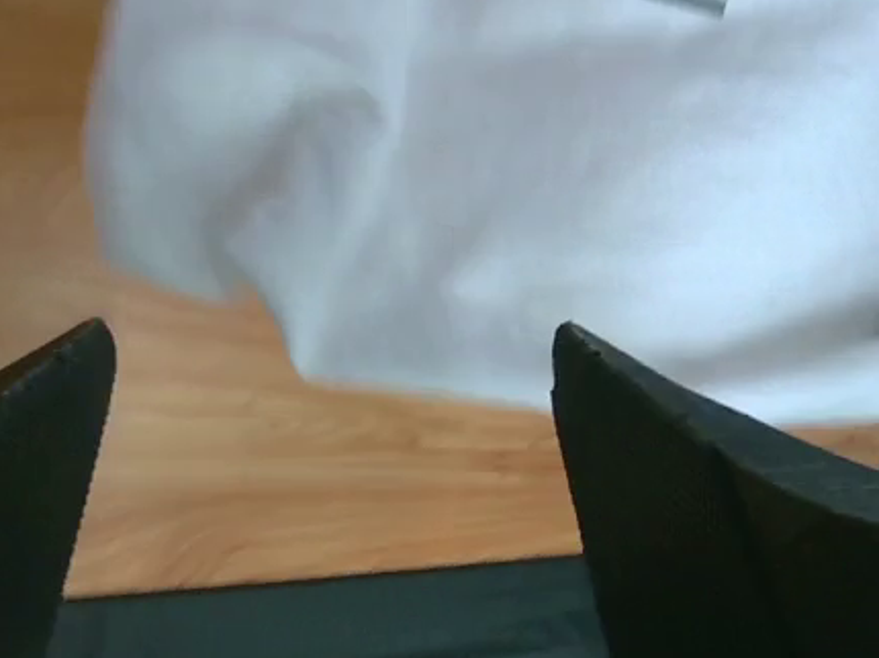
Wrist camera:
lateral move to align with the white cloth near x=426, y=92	28 mm to the right
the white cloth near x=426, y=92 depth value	248 mm
